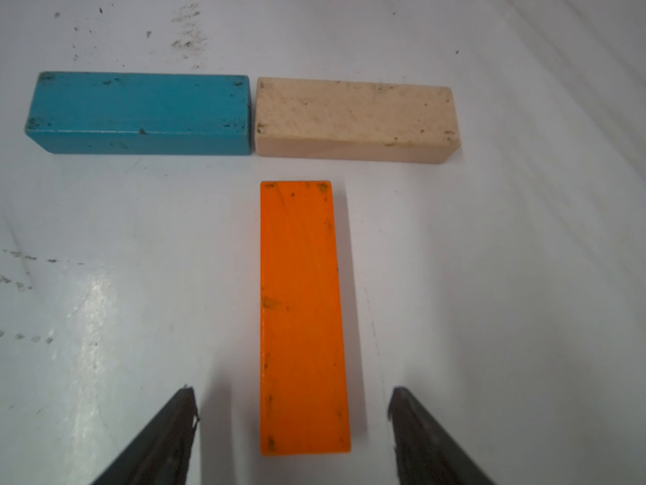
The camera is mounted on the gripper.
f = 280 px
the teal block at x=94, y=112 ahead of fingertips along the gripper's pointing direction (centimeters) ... 6.4
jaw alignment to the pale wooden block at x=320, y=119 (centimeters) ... 1.2 right, 7.8 up
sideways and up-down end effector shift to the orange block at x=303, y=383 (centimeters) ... 0.4 right, 0.8 up
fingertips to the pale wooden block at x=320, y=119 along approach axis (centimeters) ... 6.8
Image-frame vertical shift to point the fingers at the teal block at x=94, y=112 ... up
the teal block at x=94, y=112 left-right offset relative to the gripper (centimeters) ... 8.1 left
